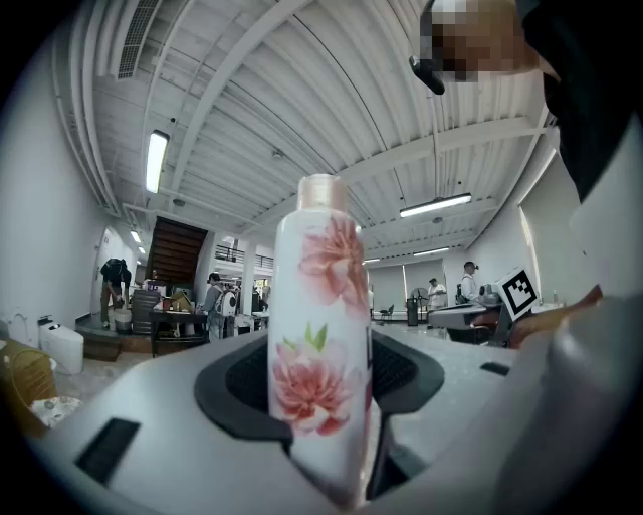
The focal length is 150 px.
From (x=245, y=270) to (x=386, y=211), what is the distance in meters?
3.477

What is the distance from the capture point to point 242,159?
1599mm

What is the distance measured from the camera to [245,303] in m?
3.311

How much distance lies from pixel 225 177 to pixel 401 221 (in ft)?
11.384

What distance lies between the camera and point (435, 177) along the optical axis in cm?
161.0

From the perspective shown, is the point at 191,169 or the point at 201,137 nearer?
the point at 201,137

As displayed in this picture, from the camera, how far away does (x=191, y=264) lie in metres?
3.491

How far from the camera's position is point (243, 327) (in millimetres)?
2744

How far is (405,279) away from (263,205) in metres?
5.183

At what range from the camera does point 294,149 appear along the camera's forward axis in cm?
154.1

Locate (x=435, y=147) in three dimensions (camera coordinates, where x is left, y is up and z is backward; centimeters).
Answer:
(-120.1, 113.2, -116.7)

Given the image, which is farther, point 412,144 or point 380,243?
point 380,243

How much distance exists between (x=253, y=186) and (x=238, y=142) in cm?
81.4

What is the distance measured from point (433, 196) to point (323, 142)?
7.203 feet

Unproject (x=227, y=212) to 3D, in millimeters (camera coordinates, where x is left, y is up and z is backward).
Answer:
(1661, 750, -2398)

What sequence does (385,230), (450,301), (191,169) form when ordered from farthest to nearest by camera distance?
(450,301), (385,230), (191,169)

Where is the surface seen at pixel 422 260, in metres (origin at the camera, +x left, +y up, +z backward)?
(-3.526, -0.178, -4.712)

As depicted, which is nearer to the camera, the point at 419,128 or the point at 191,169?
the point at 419,128

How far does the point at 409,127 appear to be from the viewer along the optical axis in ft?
3.901

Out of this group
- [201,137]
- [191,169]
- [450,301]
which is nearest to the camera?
[201,137]

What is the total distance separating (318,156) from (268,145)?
603mm

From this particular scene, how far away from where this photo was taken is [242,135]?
1273mm

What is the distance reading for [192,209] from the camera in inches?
99.40
